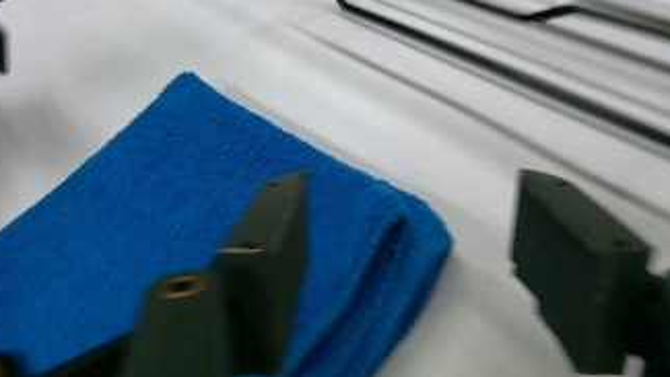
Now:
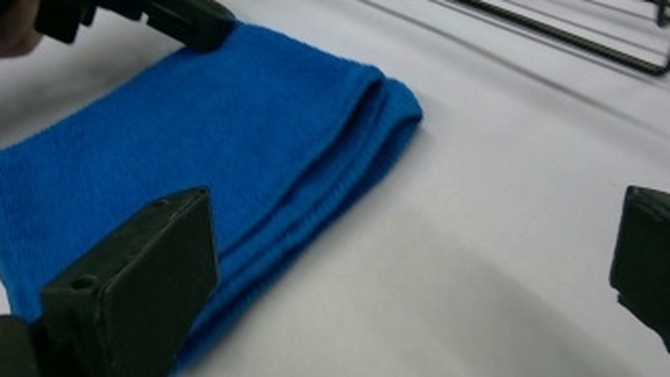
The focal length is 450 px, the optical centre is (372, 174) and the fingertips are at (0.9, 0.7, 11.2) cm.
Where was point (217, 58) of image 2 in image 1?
[174, 146]
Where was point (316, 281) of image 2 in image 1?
out of view
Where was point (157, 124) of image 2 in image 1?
[108, 253]
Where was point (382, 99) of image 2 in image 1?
[406, 240]
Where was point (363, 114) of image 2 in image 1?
[383, 260]
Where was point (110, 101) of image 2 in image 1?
[42, 215]
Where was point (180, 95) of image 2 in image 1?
[136, 206]
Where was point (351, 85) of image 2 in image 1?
[362, 224]
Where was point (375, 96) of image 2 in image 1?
[396, 237]
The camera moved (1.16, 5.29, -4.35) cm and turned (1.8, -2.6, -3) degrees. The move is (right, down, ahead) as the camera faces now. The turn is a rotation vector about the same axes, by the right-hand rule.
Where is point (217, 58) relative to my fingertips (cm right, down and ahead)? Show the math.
Match in image 1: (174, 146)
Lens distortion: small
Without the rotation = (174, 146) rotated by (-1.8, 2.6, 3) degrees = (200, 151)
Shift in y = 151 - 58 = 93 px
Pixels from centre = 151 - 174 = -23 px
Depth = (focal length * move down - pixels from centre * move ahead) / shift = (450 * 5.29 - (-23) * (-4.35)) / 93 = (2380.5 - 100.05) / 93 = 2280.45 / 93 = 24.5 cm
Right of the camera = (x - centre x) * depth / focal length = (217 - 372) * 24.5 / 450 = -8.4 cm
Down from the camera = (y - centre y) * depth / focal length = (58 - 174) * 24.5 / 450 = -6.3 cm
From the fingertips = (right, down, depth) - fingertips = (-8.4, -6.3, 24.5) - (0.9, 0.7, 11.2) = (-9.3, -7.0, 13.3) cm
Between the fingers? no
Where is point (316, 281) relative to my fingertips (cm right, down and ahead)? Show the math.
Match in image 1: out of view, so can't triangulate
Estimated depth ~ 16.0 cm
Right of the camera = (x - centre x) * depth / focal length = (316 - 372) * 16.0 / 450 = -2.0 cm
Down from the camera = (y - centre y) * depth / focal length = (281 - 174) * 16.0 / 450 = 3.8 cm
From the fingertips = (right, down, depth) - fingertips = (-2.0, 3.8, 16.0) - (0.9, 0.7, 11.2) = (-2.9, 3.1, 4.8) cm
Between the fingers? no
